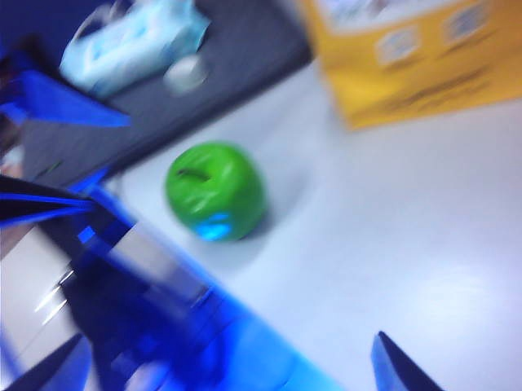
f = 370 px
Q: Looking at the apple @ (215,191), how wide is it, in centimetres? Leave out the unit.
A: 7.3
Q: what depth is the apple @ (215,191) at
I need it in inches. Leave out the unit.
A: 10.6
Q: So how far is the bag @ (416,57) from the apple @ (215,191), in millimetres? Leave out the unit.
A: 165
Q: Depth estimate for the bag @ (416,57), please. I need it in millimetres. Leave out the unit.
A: 249
